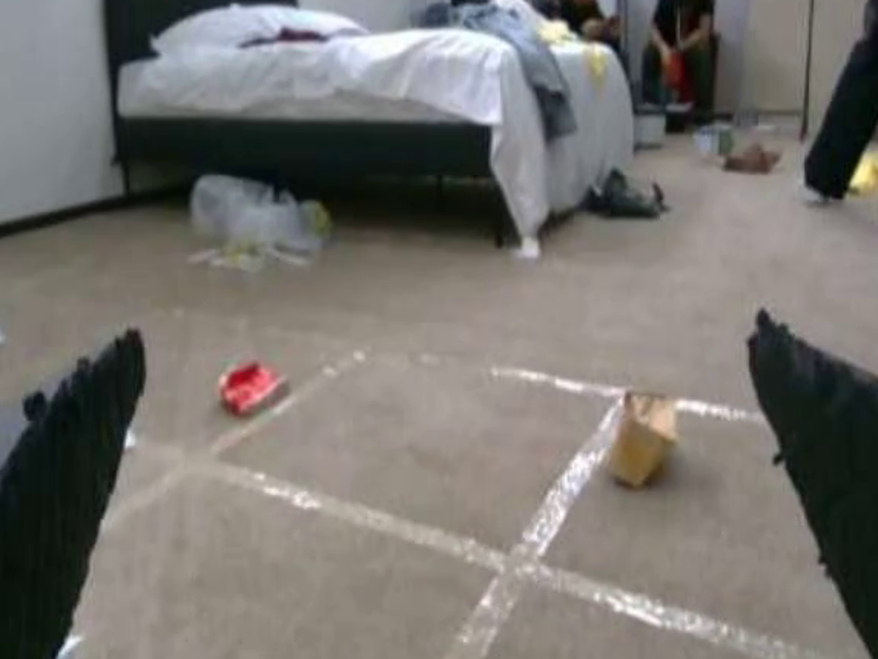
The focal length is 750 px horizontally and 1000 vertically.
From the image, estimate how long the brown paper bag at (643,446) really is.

Around 15 cm long.

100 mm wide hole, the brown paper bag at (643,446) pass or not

yes

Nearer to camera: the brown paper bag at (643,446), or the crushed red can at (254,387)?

The brown paper bag.

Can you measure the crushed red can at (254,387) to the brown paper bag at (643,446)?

The distance is about 76 cm.

